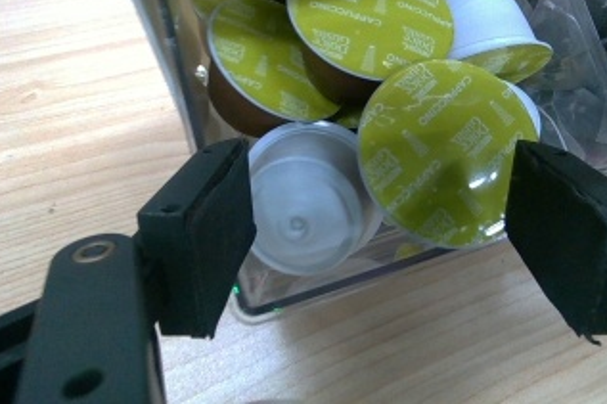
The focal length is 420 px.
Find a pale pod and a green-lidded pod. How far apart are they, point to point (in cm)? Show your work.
Pale pod: at (307, 200), depth ~ 12.0 cm
Green-lidded pod: at (447, 154), depth ~ 11.2 cm
Offset across the image ~ 4.1 cm
Depth offset = 12.0 - 11.2 = 0.8 cm
Total distance = sqrt(offset across the image**2 + depth offset**2) = sqrt(4.1**2 + 0.8**2) = 4.2 cm
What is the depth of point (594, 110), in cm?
16.0
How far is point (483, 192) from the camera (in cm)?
11.2
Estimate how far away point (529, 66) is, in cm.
15.4
